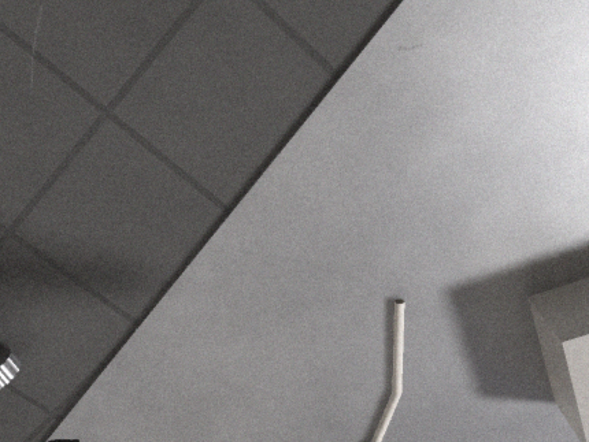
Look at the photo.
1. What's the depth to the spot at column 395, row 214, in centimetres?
Roughly 21.0 cm.
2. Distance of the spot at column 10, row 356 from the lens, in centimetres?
Roughly 21.9 cm.
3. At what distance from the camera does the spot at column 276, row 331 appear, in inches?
Roughly 8.9 in.
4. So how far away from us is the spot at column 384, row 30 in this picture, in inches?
Roughly 7.3 in.
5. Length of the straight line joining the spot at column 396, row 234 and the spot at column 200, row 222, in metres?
Roughly 0.068 m.
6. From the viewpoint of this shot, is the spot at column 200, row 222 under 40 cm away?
Yes.
